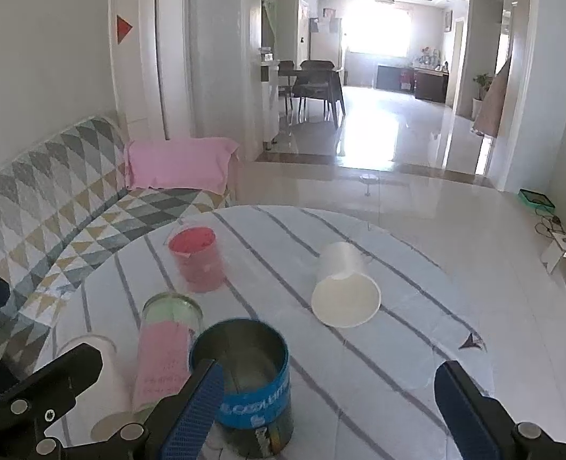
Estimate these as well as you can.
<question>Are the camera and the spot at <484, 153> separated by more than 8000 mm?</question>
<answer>No.</answer>
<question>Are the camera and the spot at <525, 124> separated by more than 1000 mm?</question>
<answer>Yes.</answer>
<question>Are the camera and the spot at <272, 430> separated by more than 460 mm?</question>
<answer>No.</answer>
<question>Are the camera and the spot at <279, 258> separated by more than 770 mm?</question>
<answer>No.</answer>
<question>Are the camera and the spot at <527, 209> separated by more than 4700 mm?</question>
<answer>No.</answer>
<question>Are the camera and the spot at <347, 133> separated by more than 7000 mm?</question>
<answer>No.</answer>
